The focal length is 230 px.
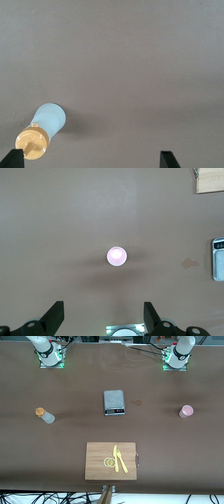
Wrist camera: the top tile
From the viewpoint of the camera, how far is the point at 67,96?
0.543 metres

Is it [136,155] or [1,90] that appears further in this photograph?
[136,155]

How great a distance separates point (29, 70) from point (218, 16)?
0.446 meters

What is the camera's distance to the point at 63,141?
0.561 meters

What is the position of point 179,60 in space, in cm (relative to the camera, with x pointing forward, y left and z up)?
(53.6, -15.6, 5.5)

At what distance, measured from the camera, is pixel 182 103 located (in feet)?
1.815

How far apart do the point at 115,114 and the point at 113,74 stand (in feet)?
0.310

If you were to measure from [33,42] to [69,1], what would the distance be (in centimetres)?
12.2

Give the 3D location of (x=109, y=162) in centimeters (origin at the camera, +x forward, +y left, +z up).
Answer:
(57.4, 0.5, -18.9)

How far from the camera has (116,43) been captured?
525 mm

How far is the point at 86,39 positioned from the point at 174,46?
0.663 feet

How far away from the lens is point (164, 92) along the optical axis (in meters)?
0.548

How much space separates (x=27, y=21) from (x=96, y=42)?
6.37 inches

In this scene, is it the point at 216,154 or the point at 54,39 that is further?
the point at 216,154

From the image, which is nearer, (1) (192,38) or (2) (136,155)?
(1) (192,38)

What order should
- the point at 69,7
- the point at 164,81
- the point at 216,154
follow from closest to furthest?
1. the point at 69,7
2. the point at 164,81
3. the point at 216,154

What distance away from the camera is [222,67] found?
1.777 feet

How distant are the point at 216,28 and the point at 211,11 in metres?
0.041

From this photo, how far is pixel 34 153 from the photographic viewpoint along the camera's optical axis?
1.288 feet

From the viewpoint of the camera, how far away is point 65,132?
558 millimetres

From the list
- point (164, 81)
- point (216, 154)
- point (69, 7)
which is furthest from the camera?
point (216, 154)

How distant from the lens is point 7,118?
0.548 meters

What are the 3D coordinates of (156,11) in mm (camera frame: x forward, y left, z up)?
(515, -100, 164)
